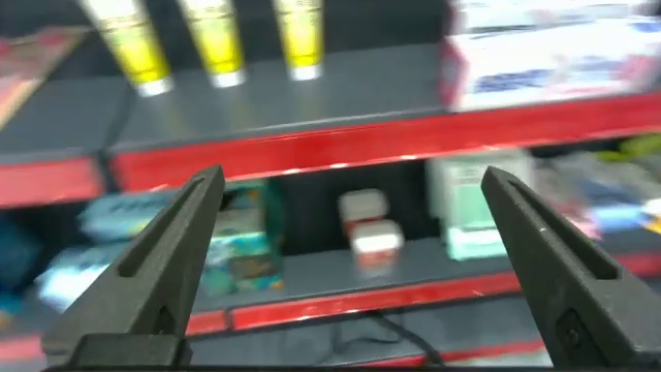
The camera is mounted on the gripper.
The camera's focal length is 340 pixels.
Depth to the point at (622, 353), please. About 6.8 cm.
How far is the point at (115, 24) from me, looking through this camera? It's about 32.1 cm away.
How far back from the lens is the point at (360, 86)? Somewhere near 36.4 cm.
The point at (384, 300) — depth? Maybe 64.7 cm.
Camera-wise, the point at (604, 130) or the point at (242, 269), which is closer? I'd say the point at (604, 130).
